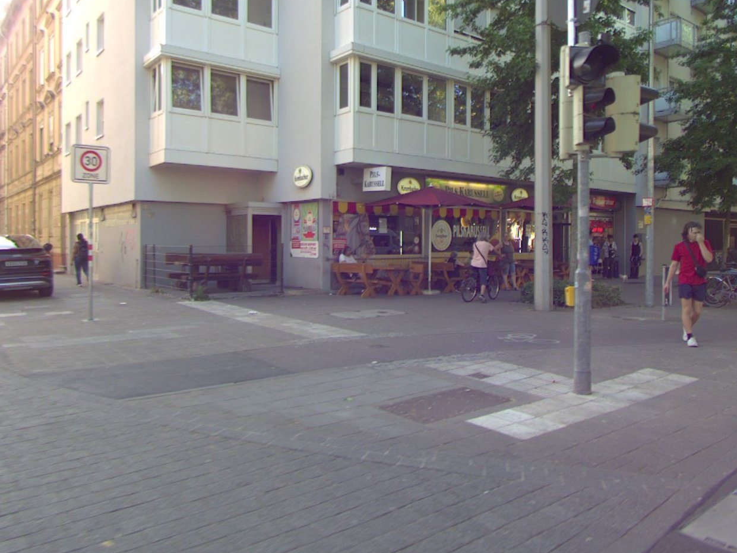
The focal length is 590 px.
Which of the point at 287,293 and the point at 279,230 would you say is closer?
the point at 287,293

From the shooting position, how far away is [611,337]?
29.4 ft

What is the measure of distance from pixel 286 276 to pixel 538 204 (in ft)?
26.2

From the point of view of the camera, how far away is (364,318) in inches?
425

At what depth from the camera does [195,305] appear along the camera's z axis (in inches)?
496

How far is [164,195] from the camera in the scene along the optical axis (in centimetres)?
1666

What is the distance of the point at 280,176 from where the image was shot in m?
17.4

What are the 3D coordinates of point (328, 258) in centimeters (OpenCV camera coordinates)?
(-112, -50, 1626)

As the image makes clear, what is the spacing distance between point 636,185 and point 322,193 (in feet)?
49.8

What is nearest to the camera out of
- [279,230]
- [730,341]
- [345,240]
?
[730,341]

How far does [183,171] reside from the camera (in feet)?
55.7

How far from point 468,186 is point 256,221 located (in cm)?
711

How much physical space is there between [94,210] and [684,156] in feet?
67.1

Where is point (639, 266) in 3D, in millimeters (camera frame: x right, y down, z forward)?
(11037, -418, 24390)

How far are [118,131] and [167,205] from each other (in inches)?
107

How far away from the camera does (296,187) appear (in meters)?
16.7

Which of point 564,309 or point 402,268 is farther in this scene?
point 402,268

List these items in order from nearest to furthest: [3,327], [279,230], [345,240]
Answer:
1. [3,327]
2. [345,240]
3. [279,230]

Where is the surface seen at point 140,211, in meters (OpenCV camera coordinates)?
(-6.46, -1.76, 16.45)

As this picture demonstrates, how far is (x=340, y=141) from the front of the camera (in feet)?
51.8

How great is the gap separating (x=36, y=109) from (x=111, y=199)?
14.9 m

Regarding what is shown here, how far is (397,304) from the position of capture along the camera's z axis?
13193 mm

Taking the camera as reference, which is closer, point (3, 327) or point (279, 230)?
point (3, 327)
